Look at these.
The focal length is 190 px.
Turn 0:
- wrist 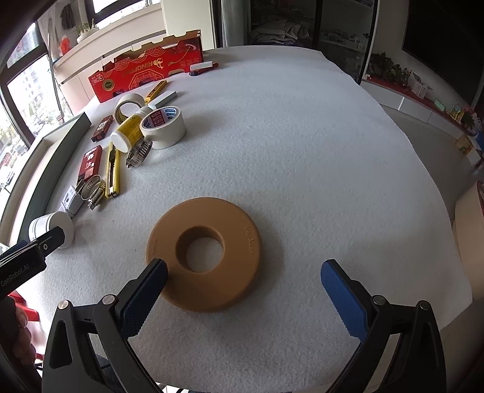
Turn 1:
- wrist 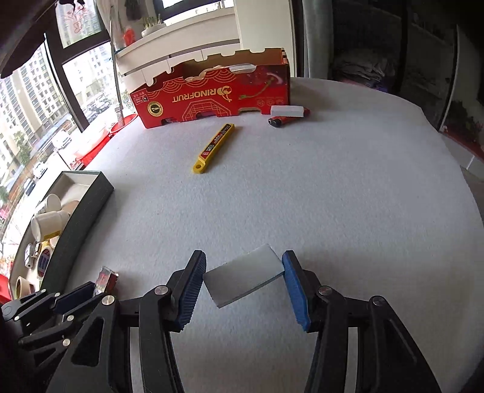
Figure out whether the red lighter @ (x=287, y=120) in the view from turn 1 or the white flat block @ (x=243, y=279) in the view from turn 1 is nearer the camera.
The white flat block
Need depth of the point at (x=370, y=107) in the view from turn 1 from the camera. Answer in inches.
10.7 inches
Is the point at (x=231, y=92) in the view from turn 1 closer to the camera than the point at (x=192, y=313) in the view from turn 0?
No
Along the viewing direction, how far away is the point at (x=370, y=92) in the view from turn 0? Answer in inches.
43.4 inches
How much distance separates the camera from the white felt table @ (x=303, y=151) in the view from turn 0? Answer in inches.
7.3 inches
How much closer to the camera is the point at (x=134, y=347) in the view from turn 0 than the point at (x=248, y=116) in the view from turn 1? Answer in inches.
7.5 inches
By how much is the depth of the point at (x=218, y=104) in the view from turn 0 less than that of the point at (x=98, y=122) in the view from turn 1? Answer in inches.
26.4 inches
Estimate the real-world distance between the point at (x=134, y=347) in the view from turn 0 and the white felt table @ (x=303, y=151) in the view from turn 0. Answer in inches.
9.3 inches
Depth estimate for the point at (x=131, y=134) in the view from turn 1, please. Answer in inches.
12.8 inches
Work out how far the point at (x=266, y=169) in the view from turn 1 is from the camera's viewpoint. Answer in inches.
7.9 inches
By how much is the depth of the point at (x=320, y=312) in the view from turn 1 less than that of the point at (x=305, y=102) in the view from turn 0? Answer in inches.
6.8 inches
